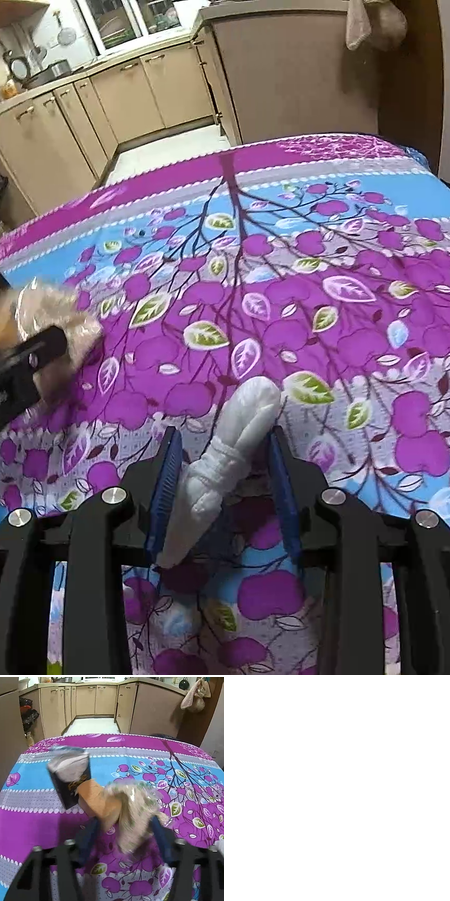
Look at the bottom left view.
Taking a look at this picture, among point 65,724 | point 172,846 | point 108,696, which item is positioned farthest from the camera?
point 108,696

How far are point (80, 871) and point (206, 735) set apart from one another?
44.62 inches

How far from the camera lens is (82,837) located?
81 mm

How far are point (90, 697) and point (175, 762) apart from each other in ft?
7.89

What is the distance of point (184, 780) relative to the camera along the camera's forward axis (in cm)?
19.0

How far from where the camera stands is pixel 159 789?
0.17m

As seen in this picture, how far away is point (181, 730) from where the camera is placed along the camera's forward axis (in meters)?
0.92

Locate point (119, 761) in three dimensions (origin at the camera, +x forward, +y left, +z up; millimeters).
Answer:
(210, -13, 50)

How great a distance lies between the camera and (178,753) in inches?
10.05

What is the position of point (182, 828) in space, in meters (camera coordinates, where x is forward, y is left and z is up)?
(0.129, -0.092, -0.053)

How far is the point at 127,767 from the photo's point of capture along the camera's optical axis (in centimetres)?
20.1

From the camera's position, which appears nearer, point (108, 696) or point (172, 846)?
point (172, 846)

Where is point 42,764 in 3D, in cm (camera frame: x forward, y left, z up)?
(20.0, 14.0, 4.8)

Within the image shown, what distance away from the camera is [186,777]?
0.645ft

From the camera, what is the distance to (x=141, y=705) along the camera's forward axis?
0.77 m

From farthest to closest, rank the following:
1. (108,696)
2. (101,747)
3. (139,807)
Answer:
1. (108,696)
2. (101,747)
3. (139,807)

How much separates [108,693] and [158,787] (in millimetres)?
2432

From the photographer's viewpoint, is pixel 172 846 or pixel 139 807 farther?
pixel 139 807

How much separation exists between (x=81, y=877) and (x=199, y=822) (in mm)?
173

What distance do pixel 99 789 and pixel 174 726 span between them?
1176 mm

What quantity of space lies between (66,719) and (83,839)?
6.359ft

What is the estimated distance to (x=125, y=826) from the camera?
0.353 ft

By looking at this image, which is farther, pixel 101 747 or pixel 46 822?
pixel 101 747
